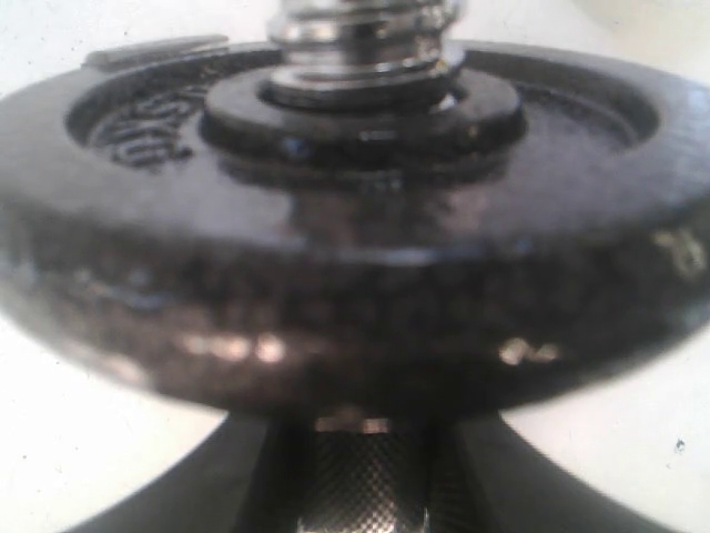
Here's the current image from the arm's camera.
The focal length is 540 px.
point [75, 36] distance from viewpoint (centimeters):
15
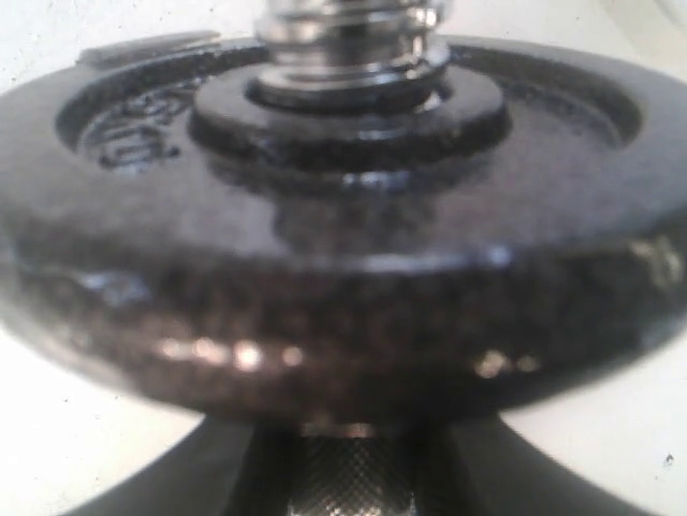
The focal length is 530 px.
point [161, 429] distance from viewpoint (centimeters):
18
